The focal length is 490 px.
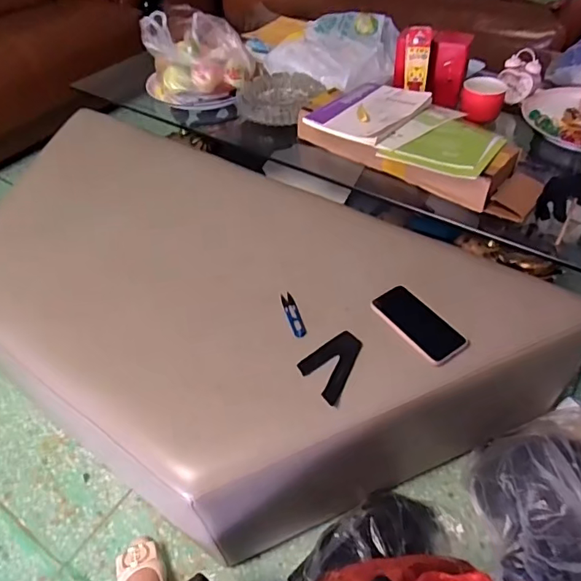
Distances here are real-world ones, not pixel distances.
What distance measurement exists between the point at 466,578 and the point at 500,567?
2.035 ft

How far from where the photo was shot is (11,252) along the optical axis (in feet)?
3.053

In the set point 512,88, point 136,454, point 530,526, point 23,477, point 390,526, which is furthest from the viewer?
point 512,88

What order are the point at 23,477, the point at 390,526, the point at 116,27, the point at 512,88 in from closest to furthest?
the point at 390,526
the point at 23,477
the point at 512,88
the point at 116,27

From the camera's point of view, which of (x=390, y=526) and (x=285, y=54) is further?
(x=285, y=54)

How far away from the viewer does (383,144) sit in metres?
0.986

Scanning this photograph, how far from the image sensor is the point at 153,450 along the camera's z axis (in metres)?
0.699

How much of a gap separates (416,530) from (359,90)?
958 millimetres

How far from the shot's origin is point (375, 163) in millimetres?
1080

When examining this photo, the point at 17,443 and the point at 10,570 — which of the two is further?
the point at 17,443

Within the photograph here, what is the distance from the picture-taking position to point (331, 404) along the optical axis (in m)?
0.709

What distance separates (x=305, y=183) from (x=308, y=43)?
0.417m

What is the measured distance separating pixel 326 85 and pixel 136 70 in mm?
643

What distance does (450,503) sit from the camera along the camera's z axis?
974 millimetres

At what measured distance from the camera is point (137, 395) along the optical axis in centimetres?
77.4

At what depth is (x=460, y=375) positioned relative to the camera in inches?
31.32

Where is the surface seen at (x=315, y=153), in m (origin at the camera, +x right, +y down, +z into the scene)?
(0.062, -0.333, 1.189)

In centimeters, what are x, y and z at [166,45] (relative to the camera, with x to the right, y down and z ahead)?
(-31.9, -62.7, 125.1)

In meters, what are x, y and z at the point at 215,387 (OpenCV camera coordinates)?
(-0.116, 0.151, 0.759)

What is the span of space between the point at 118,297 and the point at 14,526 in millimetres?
510

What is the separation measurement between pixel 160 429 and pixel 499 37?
6.730ft

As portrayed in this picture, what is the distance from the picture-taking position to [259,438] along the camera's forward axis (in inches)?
27.49

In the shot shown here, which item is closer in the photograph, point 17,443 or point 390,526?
point 390,526
